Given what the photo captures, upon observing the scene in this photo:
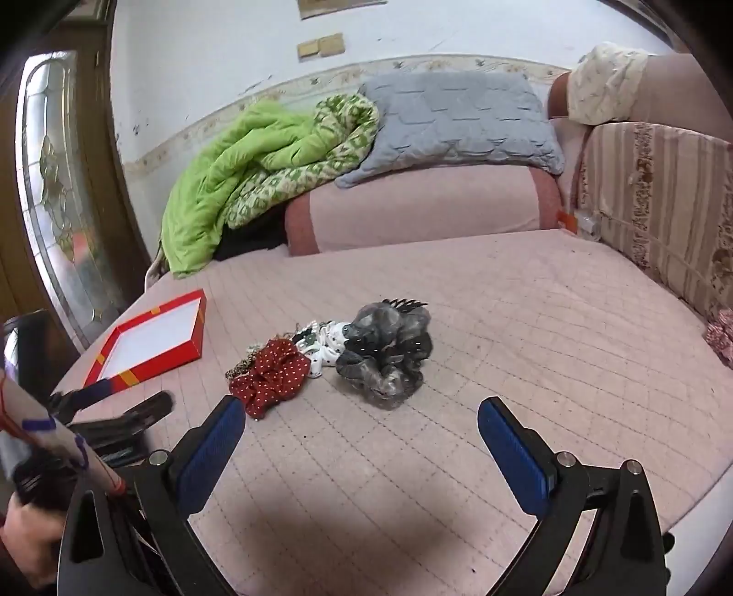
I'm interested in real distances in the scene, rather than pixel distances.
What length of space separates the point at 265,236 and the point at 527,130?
85.5cm

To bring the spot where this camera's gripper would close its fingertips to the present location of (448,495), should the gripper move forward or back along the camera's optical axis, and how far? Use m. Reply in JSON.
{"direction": "forward", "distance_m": 0.044}

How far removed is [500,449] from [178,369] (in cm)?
44.2

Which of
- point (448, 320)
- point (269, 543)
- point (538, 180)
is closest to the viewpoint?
point (269, 543)

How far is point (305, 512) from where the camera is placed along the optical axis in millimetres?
177

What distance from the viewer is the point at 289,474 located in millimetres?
209

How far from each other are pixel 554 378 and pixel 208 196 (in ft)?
3.12

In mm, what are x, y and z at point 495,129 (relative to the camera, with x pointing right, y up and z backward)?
(370, 516, -585)

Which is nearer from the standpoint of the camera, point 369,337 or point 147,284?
point 369,337

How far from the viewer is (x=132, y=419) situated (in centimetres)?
13.7

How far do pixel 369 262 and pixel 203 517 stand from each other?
0.54m

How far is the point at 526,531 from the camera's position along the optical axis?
0.423ft

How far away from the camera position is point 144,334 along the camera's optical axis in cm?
47.6

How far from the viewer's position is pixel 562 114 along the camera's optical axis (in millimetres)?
549

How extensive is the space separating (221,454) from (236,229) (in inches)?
33.55

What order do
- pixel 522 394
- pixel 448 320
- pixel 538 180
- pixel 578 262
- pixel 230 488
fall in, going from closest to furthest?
pixel 230 488
pixel 522 394
pixel 448 320
pixel 578 262
pixel 538 180

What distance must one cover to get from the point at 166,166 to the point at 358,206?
3.267 ft

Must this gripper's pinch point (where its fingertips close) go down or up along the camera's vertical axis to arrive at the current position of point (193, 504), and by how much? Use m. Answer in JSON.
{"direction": "down", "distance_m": 0.018}

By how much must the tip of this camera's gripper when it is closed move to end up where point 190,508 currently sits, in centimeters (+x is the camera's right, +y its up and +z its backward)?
(-5.0, -1.8, 7.4)

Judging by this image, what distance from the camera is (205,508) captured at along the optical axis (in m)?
0.18

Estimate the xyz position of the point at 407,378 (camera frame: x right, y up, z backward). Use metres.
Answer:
(0.044, -0.060, -0.268)

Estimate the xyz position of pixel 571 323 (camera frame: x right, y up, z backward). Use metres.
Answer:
(0.284, -0.009, -0.305)

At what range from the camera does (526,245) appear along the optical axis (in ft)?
1.79

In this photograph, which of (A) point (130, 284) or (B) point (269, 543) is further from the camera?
(A) point (130, 284)

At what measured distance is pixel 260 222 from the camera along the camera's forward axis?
0.78 m

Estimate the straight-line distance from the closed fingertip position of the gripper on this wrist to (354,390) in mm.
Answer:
167

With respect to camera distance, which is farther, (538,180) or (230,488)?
(538,180)
